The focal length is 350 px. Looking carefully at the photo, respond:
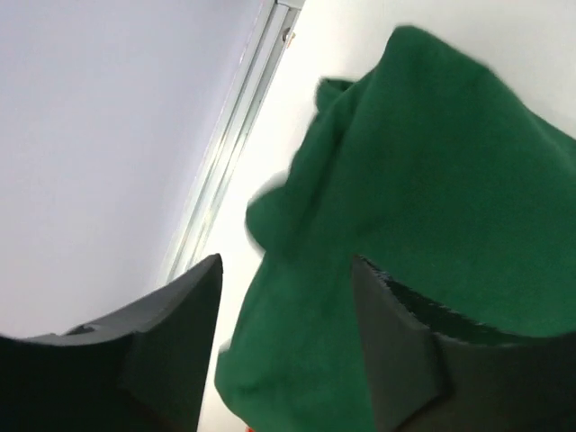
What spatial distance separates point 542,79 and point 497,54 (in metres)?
0.03

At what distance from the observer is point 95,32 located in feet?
0.82

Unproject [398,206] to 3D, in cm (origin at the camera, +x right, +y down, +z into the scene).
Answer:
(6.4, -1.0, 20.0)

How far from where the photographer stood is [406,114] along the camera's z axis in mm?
190

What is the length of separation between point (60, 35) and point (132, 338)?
10.18 inches

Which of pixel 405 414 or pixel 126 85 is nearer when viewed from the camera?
pixel 405 414

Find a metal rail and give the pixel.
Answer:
(236, 135)

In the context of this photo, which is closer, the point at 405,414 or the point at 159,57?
the point at 405,414

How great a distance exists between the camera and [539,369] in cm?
4.1

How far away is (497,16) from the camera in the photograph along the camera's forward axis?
17.5 centimetres

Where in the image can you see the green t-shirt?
(432, 198)

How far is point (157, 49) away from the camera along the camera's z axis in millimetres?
277

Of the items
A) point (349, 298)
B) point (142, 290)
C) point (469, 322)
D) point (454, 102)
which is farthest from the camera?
point (142, 290)

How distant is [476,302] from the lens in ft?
0.57

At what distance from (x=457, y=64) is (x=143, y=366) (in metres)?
0.19

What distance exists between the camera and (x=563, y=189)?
15.2cm

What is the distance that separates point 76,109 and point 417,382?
28.6 centimetres

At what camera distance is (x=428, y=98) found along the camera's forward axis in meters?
0.19

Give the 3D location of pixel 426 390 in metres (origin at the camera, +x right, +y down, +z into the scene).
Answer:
(0.027, 0.032, 0.067)
